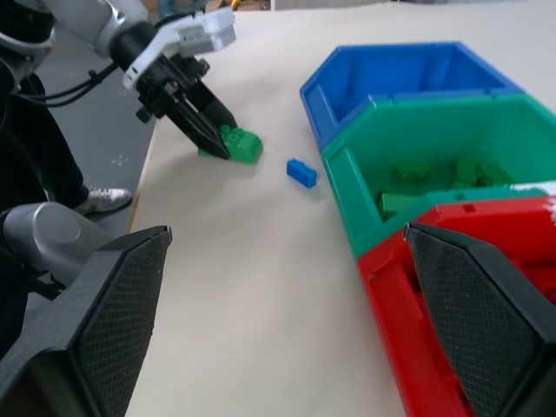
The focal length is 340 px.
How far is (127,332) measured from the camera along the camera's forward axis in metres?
0.071

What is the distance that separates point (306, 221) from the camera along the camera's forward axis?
0.294 meters

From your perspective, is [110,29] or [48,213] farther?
[48,213]

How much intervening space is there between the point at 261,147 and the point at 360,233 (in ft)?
0.534

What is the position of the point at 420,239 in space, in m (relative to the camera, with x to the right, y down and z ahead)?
(0.040, 0.009, 0.094)

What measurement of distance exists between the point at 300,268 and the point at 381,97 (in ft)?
0.503

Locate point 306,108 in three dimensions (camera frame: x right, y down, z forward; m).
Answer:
(0.036, -0.105, 0.369)

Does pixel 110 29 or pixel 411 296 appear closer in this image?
pixel 411 296

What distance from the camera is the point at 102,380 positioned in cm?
6.1

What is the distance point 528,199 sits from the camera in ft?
0.658

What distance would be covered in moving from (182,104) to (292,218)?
0.477ft

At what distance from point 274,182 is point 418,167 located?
134 millimetres

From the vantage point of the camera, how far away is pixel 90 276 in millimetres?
67

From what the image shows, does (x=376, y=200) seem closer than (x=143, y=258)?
No

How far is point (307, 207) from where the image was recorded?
0.305 metres

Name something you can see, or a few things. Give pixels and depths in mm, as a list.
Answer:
- green block [234, 144]: 344 mm
- blue block [301, 172]: 318 mm

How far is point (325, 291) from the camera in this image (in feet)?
0.810

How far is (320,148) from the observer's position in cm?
31.5
